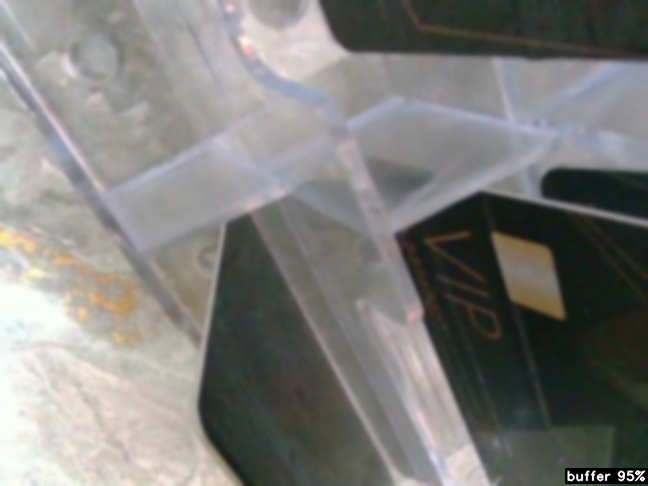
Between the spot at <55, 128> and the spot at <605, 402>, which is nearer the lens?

the spot at <605, 402>

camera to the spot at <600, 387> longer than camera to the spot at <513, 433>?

no

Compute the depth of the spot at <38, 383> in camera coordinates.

11 cm

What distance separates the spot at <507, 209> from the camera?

7 cm

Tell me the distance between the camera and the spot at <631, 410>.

7 cm

